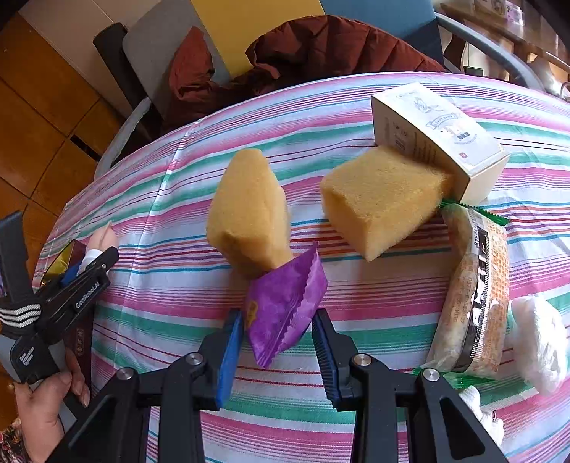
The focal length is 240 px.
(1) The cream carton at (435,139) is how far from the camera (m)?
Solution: It's about 0.11 m away.
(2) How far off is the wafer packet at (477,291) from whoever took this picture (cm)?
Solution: 8 cm, roughly.
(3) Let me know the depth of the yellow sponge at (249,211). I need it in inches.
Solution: Depth: 4 in.
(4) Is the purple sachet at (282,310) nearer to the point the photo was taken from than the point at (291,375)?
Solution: Yes
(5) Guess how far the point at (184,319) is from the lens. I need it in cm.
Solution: 16 cm from the camera.
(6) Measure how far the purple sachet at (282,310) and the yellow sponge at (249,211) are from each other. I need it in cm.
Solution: They're about 5 cm apart.
